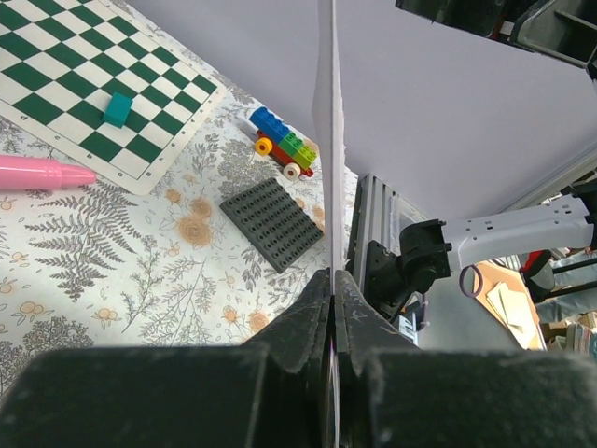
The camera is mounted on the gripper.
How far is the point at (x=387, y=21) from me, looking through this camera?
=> It's roughly 69.3 centimetres from the lens.
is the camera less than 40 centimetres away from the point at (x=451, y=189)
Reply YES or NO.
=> NO
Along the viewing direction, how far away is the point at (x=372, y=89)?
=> 77.2 centimetres from the camera.
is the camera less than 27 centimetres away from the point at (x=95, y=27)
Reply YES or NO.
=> NO
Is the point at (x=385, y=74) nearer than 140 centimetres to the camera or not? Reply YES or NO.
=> YES
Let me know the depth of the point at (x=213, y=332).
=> Roughly 45.7 centimetres from the viewpoint.
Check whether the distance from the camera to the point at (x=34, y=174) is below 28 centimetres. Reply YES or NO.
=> NO
